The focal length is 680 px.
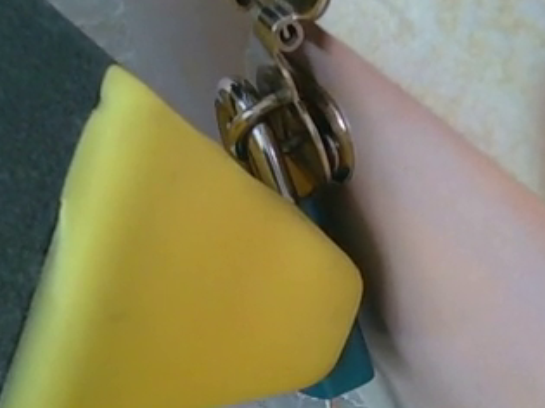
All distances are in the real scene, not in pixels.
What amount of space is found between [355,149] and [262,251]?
2.2 centimetres

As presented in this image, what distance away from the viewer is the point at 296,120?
0.088 meters

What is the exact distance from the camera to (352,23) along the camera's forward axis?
0.249ft

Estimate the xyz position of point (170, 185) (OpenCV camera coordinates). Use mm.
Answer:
(-9, -1, 63)

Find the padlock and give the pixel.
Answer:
(345, 369)

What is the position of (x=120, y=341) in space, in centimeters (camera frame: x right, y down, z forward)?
(-1.4, 1.3, 6.3)

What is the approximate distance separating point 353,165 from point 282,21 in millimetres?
19

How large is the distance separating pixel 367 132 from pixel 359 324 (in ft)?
0.095

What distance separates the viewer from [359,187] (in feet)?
0.290

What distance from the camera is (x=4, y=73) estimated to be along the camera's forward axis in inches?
2.35

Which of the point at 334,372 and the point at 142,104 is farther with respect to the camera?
the point at 334,372

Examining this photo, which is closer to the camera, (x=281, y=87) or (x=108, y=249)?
(x=108, y=249)

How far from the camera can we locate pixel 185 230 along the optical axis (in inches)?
2.55

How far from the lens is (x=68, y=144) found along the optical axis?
60 mm

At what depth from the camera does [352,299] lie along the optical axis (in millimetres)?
84

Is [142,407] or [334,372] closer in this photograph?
[142,407]

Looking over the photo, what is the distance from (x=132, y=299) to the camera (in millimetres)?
62
